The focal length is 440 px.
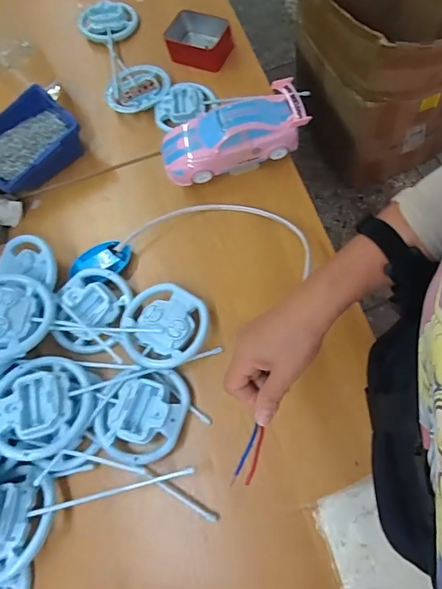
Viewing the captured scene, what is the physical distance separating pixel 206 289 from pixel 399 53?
66.6cm

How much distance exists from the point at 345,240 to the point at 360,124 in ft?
1.23

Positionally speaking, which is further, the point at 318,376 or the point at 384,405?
the point at 318,376

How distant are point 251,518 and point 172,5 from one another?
2.758 feet

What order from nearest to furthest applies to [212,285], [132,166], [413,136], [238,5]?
[212,285] → [132,166] → [413,136] → [238,5]

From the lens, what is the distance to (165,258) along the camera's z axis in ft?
1.99

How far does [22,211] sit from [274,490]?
490 mm

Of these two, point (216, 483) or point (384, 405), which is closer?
point (384, 405)

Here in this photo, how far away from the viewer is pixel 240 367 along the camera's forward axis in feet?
1.30

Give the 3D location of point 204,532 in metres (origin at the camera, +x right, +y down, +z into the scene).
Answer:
(-0.013, 0.248, 0.524)

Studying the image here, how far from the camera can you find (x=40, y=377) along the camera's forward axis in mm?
523

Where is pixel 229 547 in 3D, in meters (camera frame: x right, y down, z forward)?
(0.013, 0.259, 0.513)

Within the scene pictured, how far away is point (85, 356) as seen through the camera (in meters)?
0.58

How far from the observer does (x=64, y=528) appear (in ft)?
1.85

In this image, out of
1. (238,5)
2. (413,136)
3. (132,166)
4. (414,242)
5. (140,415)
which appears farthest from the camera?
(238,5)

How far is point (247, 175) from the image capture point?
60.1 centimetres

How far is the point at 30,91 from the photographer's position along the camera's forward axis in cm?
61.6

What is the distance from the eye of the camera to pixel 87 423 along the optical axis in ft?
1.74

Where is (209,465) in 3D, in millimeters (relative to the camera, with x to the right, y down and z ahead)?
(-9, 186, 536)

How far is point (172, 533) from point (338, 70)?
3.037 ft

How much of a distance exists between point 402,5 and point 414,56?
0.865 ft

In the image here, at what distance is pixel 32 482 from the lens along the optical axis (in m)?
0.53

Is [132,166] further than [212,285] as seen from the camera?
Yes
